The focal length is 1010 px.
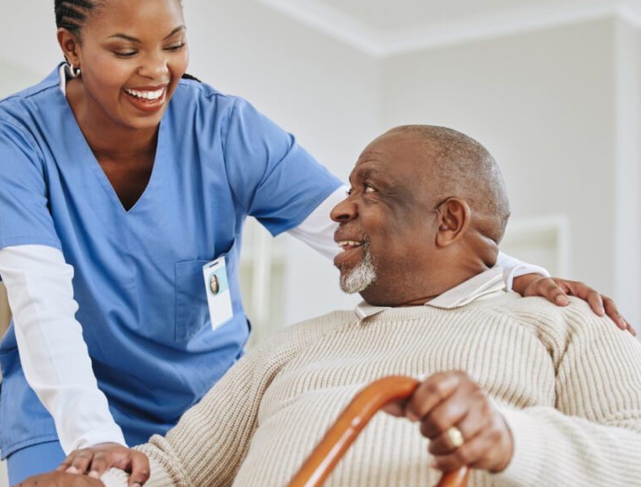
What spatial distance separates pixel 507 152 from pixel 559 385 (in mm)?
4224

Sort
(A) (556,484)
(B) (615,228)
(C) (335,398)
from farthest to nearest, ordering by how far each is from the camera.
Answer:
(B) (615,228) → (C) (335,398) → (A) (556,484)

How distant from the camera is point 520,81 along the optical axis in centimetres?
536

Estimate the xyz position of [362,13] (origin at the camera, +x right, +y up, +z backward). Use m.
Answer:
(0.22, 1.24, -5.41)

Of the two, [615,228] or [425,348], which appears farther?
[615,228]

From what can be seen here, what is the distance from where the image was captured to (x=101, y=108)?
1.63 m

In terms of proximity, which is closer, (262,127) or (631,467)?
(631,467)

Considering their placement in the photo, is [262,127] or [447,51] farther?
[447,51]

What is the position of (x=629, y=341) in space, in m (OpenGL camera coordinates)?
(0.38, -0.12, -1.23)

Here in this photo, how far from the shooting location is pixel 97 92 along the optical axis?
1.57 m

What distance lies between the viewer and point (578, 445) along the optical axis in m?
1.03

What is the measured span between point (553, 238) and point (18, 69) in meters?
2.88

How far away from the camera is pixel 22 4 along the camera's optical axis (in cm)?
373

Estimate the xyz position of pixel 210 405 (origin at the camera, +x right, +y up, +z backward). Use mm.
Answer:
(-161, -238, -1484)

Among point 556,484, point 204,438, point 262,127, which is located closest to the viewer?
point 556,484

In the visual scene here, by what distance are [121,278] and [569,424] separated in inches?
35.2

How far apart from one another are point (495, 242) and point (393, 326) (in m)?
0.24

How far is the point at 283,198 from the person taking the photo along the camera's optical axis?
1.78m

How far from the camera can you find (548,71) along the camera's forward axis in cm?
526

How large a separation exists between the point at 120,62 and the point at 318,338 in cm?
51

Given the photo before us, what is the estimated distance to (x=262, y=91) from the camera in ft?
16.2

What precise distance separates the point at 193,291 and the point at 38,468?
1.27ft

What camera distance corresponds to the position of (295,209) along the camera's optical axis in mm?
1780
